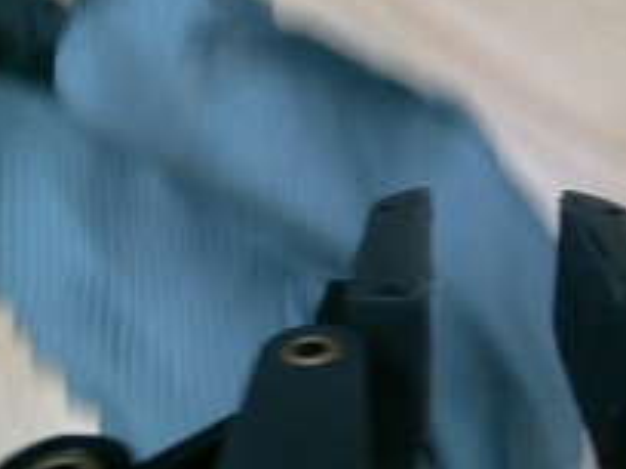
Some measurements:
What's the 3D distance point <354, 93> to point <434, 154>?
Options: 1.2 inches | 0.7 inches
1.2 inches
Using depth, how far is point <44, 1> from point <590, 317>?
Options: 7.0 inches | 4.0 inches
7.0 inches
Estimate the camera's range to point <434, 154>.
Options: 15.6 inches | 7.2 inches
7.2 inches
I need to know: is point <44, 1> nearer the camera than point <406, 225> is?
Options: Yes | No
No
